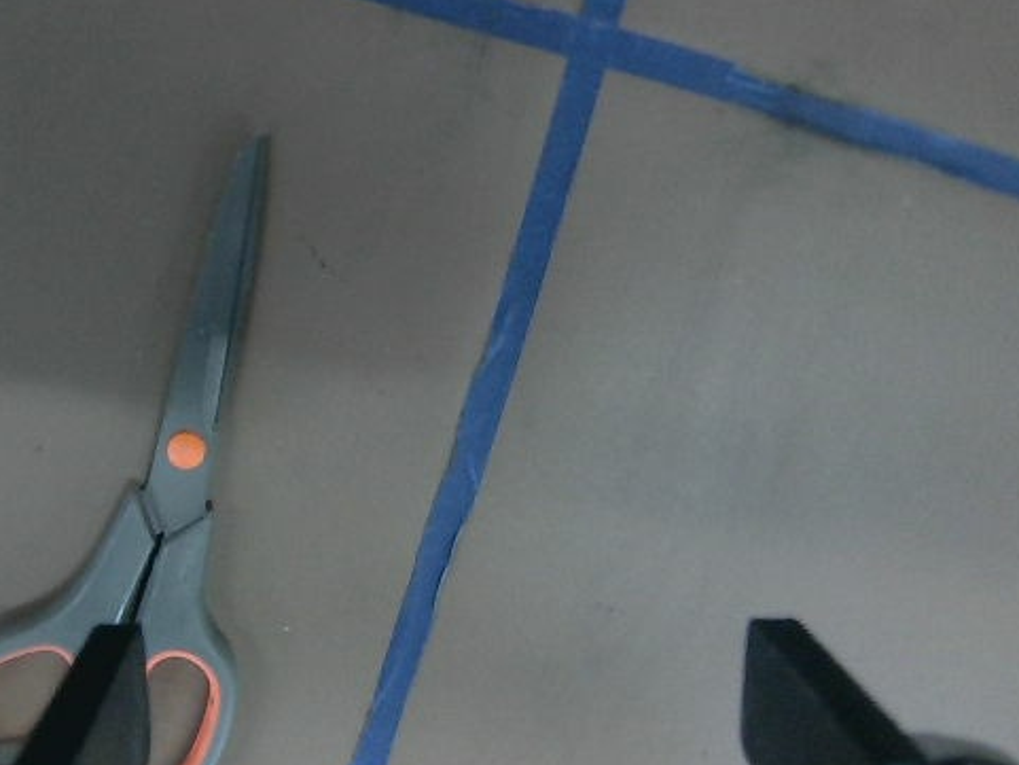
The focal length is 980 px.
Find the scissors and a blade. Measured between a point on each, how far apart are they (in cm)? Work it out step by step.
Scissors: at (140, 575), depth ~ 24.8 cm
Blade: at (208, 352), depth ~ 23.9 cm
Offset across the image ~ 5.9 cm
Depth offset = 24.8 - 23.9 = 0.9 cm
Distance = sqrt(offset across the image**2 + depth offset**2) = sqrt(5.9**2 + 0.9**2) = 6.0 cm
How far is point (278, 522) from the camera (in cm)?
25.9
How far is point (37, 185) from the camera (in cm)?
23.1
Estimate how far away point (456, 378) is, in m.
0.249
